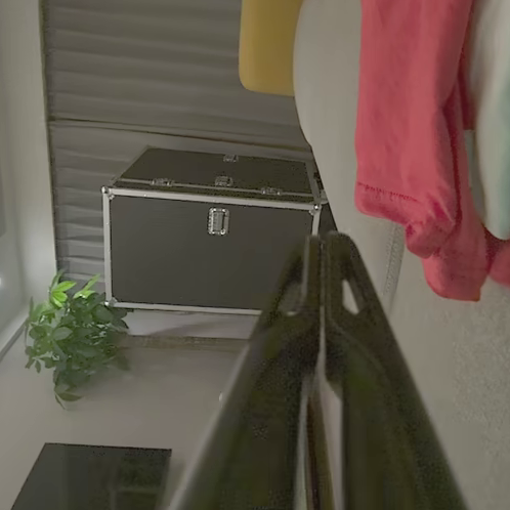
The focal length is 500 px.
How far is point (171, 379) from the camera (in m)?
3.518
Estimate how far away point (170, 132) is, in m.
3.688
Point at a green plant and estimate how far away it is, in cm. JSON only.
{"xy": [74, 322], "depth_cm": 321.8}
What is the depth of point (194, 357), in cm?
375.8
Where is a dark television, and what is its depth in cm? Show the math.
Position in the image: (92, 491)
Edge pixels: (20, 491), (162, 491)
Size in pixels = 162 − 20 = 142 px
Physical size ≈ 70.4 cm
Depth = focal length × physical size ÷ size in pixels = 500 × 70.4 ÷ 142 = 247.9 cm
